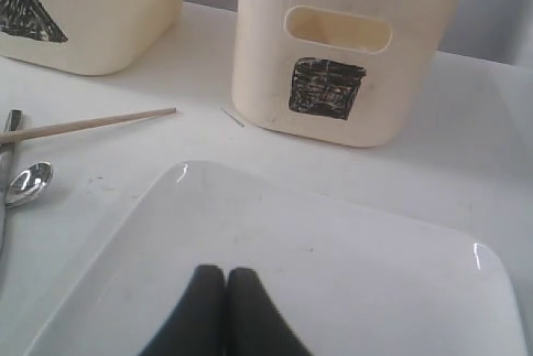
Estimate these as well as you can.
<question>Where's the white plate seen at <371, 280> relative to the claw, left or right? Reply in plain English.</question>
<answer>For alignment with the white plate seen at <371, 280>, the direction of travel is right.</answer>
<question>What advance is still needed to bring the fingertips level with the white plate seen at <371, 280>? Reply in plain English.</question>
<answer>Looking down the gripper's axis, the fingertips are behind the white plate seen at <371, 280> by 7.8 inches.</answer>
